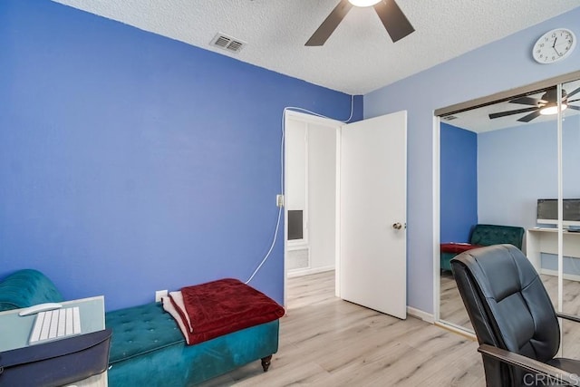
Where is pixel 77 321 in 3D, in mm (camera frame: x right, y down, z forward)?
(-835, 502, 1070)

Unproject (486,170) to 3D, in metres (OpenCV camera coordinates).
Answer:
(1.98, -0.23, 2.75)

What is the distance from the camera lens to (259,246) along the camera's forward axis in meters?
2.78

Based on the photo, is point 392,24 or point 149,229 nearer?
point 392,24

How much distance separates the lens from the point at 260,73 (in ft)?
9.22

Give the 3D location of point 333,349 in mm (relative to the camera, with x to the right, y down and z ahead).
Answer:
(357, 1293, 2260)

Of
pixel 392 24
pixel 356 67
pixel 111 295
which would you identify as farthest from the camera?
pixel 356 67

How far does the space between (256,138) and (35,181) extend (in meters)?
1.74

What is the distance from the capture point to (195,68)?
2445mm

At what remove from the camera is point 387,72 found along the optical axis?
2.96m

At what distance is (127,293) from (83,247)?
465 millimetres

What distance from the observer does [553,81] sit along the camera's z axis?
2062 mm

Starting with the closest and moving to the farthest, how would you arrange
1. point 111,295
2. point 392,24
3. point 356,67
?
point 392,24 → point 111,295 → point 356,67

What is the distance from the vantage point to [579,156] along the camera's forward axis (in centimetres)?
200

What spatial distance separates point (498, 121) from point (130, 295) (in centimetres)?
361

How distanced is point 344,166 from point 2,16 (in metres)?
3.17

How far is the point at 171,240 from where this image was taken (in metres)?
2.31

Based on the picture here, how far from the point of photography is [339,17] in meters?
1.65

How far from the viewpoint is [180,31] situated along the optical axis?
2223 mm

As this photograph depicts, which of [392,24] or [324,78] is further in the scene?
[324,78]

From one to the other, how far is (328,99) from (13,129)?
9.41 feet

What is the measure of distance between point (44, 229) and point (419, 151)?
3310mm

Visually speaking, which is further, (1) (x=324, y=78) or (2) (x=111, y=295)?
(1) (x=324, y=78)
